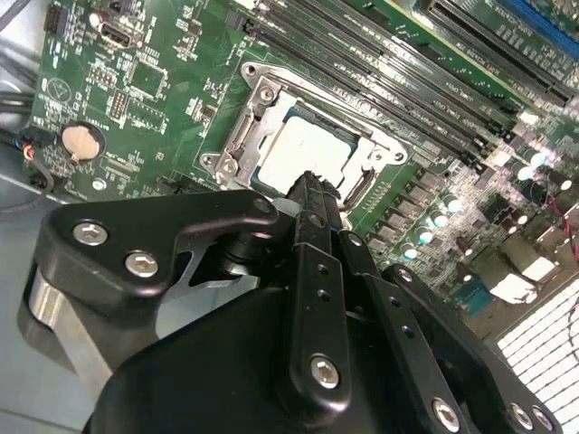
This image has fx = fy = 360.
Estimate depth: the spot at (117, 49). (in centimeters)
Around 17.8 centimeters.
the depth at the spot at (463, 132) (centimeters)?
Its depth is about 19.3 centimeters.
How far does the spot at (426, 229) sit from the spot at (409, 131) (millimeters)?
They're about 64 millimeters apart.
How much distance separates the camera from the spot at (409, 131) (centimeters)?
Looks like 19.6 centimeters.
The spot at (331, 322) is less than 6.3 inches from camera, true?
Yes
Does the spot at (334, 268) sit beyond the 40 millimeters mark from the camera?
Yes
